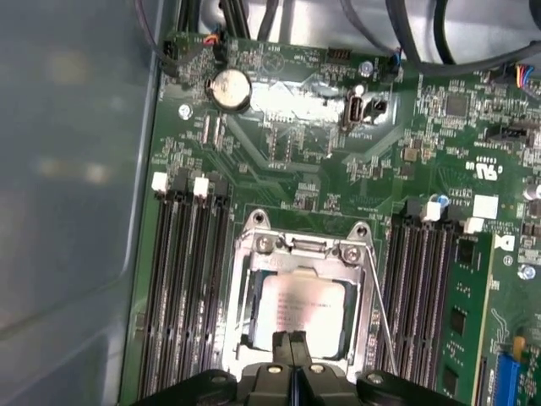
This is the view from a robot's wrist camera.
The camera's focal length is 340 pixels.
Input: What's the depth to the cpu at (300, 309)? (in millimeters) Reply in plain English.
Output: The depth of the cpu at (300, 309) is 173 millimeters.
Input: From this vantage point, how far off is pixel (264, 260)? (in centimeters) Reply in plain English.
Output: From the viewpoint of this photo, pixel (264, 260) is 17.5 centimeters away.
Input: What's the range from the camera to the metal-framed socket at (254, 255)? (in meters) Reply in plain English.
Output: The camera sees the metal-framed socket at (254, 255) at a depth of 0.176 meters.
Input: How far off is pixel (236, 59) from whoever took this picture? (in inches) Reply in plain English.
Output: The estimated depth of pixel (236, 59) from the camera is 7.2 inches.
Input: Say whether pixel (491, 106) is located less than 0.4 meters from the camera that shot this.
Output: yes
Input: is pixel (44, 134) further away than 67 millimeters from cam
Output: yes
